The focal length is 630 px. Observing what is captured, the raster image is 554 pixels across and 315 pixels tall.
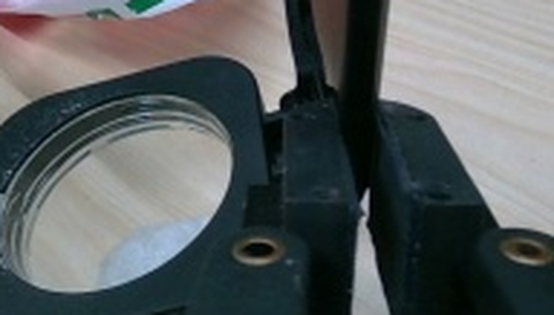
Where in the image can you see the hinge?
[362,145]

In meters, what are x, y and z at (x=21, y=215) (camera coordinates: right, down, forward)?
(-0.063, 0.014, 0.159)

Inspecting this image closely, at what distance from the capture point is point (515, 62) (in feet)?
0.834

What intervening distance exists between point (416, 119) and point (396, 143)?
0.011 meters

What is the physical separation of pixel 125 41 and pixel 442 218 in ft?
0.891

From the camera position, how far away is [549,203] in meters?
0.211

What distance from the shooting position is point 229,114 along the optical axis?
0.157m

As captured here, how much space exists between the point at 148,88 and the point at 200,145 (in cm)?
9.5

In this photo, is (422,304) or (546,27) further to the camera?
(546,27)

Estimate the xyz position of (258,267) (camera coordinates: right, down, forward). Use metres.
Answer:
(-0.002, 0.012, 0.069)

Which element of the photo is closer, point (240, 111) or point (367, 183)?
point (367, 183)

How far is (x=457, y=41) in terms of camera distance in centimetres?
26.8

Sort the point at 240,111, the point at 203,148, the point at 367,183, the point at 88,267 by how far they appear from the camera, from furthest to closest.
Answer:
the point at 203,148, the point at 88,267, the point at 240,111, the point at 367,183

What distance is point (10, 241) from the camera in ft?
0.477

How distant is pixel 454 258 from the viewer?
7.6cm

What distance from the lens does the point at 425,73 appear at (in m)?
0.261

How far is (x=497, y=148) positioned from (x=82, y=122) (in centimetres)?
14.7

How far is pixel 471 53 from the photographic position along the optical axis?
263 mm
